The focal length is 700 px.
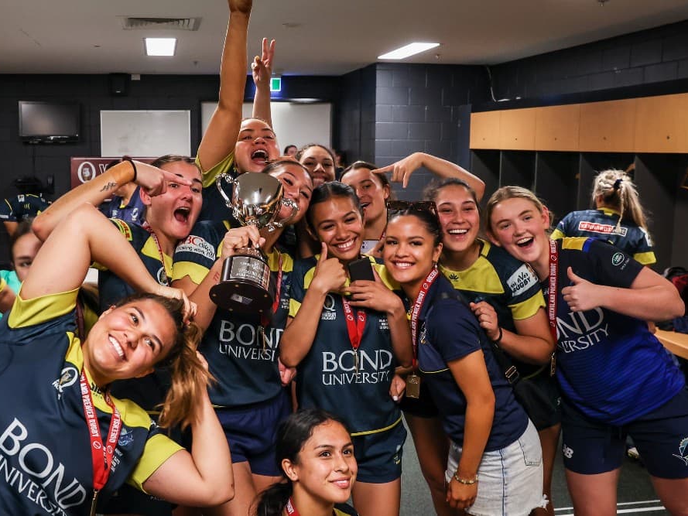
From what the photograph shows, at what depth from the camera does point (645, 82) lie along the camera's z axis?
614 cm

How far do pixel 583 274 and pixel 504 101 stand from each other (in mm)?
5543

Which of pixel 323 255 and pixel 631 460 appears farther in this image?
pixel 631 460

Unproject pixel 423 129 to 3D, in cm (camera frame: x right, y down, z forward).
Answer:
(101, -163, 888)

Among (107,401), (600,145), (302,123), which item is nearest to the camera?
(107,401)

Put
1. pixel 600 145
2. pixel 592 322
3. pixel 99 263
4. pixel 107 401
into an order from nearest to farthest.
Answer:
pixel 107 401 → pixel 99 263 → pixel 592 322 → pixel 600 145

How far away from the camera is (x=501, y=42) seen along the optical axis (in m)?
6.91

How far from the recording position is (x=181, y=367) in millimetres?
1697

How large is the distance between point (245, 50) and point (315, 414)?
1.20 meters

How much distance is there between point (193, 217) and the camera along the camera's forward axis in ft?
7.44

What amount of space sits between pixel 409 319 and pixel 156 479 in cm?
96

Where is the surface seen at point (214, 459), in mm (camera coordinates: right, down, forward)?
(-307, 478, 1657)

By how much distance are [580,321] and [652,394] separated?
35 cm

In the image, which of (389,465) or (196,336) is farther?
(389,465)

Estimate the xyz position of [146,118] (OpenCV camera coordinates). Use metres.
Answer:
(-2.97, -2.09, 10.47)

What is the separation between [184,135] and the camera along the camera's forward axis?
34.5 ft

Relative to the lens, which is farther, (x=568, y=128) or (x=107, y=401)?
(x=568, y=128)

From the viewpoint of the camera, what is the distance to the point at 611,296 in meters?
2.12

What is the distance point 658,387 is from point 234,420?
4.60 ft

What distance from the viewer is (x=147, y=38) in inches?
261

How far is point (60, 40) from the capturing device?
681 centimetres

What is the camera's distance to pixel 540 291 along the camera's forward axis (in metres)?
2.31

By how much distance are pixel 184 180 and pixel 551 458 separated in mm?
1682
